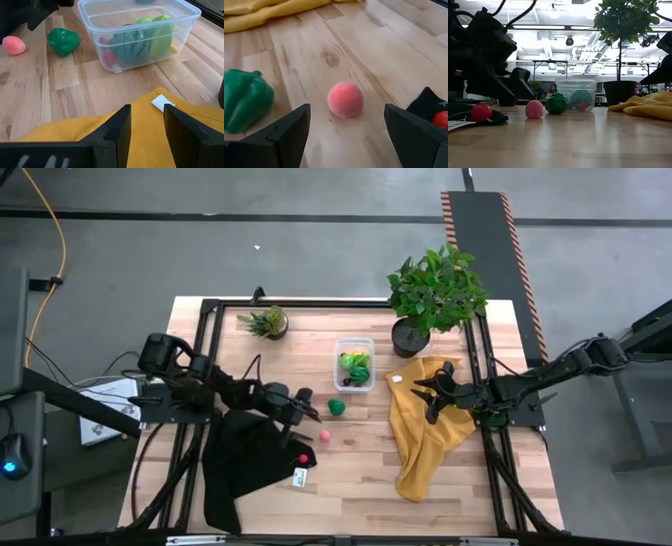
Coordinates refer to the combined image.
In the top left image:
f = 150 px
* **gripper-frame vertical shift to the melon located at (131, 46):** Up by 3.1 cm
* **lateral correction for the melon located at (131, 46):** Left by 1.4 cm
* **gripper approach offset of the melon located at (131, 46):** 13.1 cm
